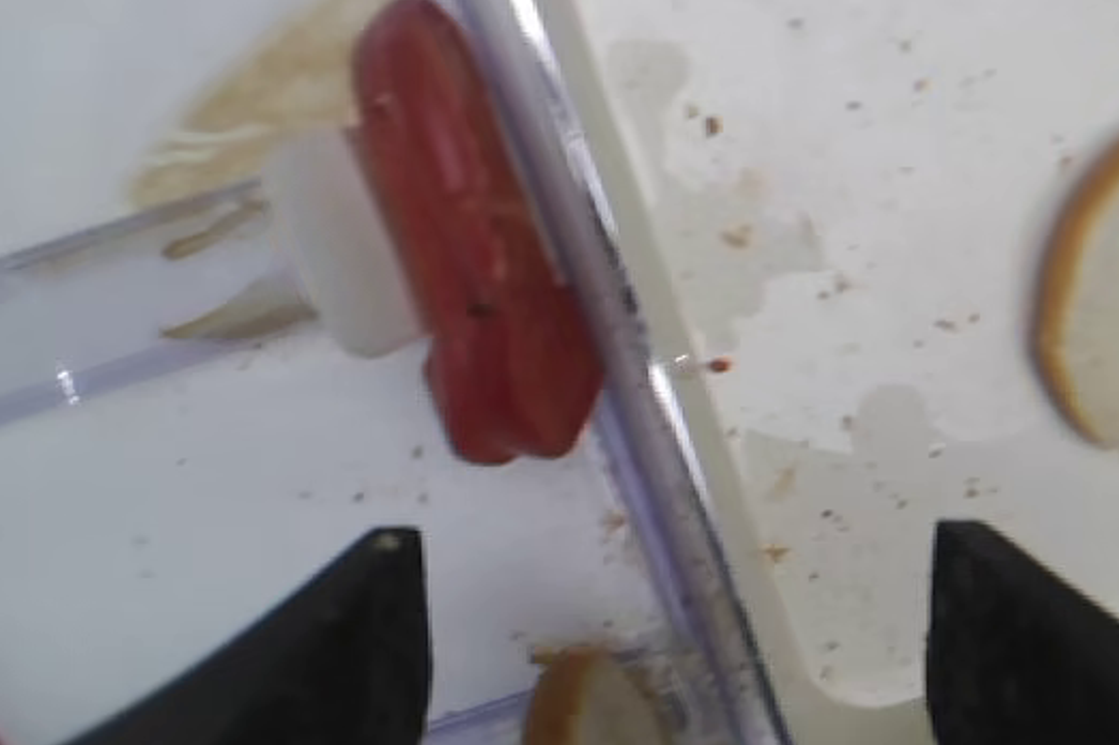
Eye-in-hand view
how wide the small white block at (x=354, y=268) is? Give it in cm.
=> Roughly 1.7 cm.
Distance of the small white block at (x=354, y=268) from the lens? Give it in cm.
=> It's roughly 18.5 cm from the lens.
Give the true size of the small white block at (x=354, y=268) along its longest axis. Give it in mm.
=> My estimate is 40 mm.
